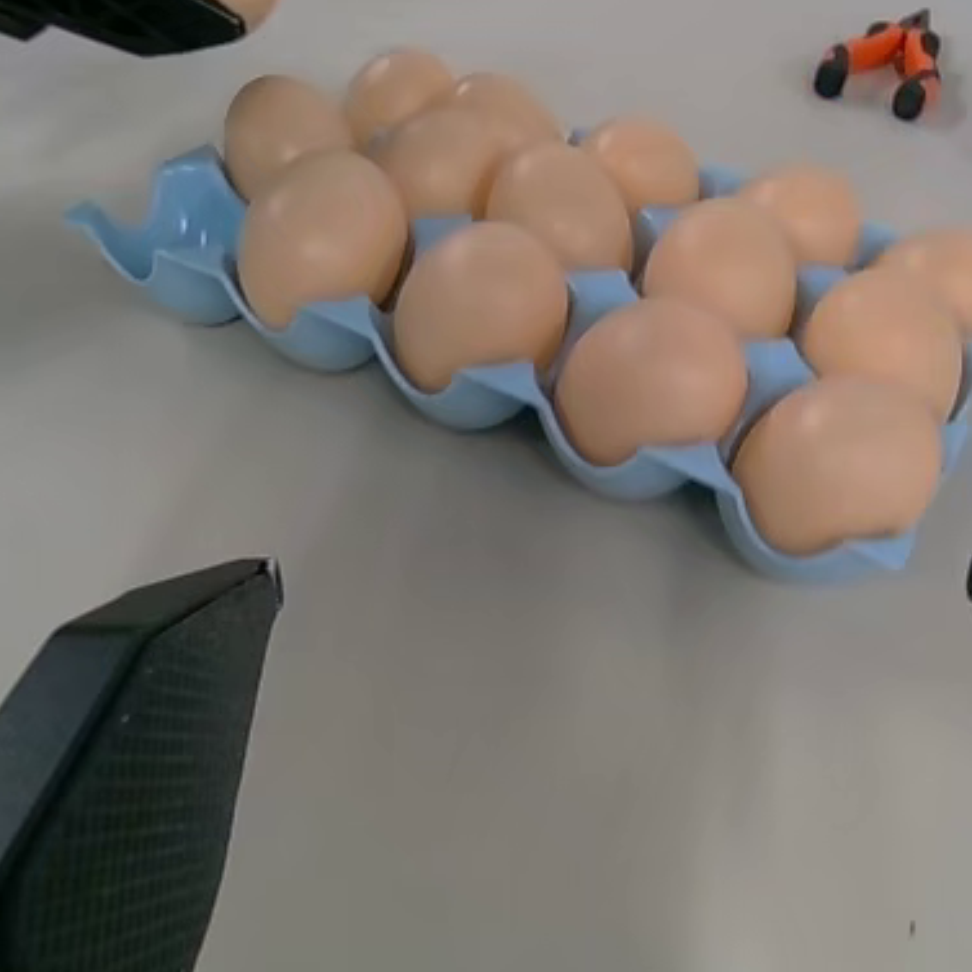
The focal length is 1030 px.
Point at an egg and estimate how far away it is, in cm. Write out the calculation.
Pixel: (839, 462)
Opposite edges: (738, 483), (939, 438)
Apparent span = √((939 - 738)² + (483 - 438)²) = 206 px
Real span ≈ 4.7 cm
Distance = focal length × real span / apparent span = 1030 × 4.7 / 206 = 23.5 cm
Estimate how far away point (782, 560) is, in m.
0.24
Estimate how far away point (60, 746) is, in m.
0.06
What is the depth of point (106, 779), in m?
0.07
